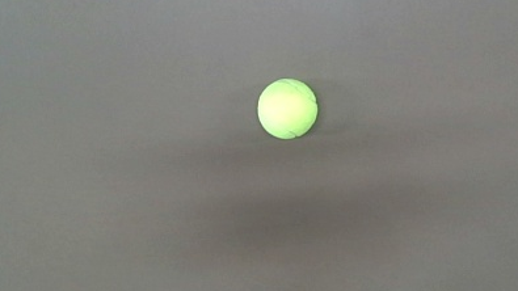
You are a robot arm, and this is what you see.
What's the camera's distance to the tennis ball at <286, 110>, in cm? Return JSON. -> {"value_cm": 54.0}
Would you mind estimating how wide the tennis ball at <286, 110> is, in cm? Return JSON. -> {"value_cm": 6.5}
